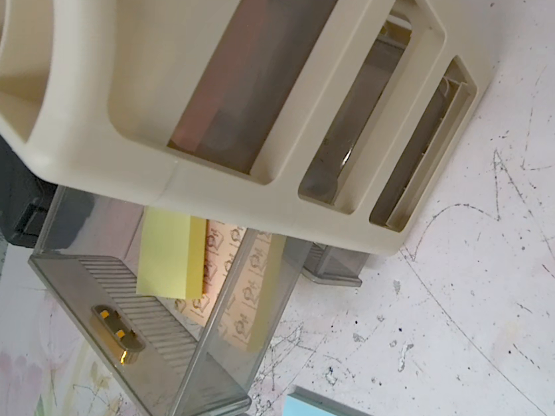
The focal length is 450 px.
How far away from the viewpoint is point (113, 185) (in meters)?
0.16

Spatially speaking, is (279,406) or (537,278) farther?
(279,406)

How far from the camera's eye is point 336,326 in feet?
1.20

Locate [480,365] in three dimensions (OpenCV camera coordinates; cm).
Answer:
(14.1, 10.3, 28.7)

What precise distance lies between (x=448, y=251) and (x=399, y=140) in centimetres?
10.0

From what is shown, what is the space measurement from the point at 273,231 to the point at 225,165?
1.58 inches

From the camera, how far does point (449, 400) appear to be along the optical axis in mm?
297

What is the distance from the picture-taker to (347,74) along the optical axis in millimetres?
205

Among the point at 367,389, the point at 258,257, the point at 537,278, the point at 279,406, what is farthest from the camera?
the point at 279,406

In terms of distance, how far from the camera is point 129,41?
15.1 centimetres

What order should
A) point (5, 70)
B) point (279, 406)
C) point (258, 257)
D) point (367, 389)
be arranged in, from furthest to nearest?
point (279, 406), point (367, 389), point (258, 257), point (5, 70)

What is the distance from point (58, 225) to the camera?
375mm

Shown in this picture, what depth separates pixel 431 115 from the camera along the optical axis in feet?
0.94

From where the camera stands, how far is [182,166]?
174mm

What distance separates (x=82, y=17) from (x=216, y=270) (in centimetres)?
20.5

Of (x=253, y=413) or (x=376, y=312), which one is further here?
(x=253, y=413)

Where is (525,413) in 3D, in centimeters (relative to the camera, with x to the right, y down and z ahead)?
(16.1, 12.6, 26.3)

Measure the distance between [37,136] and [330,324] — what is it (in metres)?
0.27

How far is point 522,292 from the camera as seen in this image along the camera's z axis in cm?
27.6

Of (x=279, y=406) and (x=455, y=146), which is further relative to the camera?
(x=279, y=406)

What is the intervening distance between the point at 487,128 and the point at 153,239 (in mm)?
260

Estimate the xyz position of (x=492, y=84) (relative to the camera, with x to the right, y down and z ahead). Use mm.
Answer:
(165, -89, 314)

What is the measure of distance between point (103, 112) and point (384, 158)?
0.531 ft
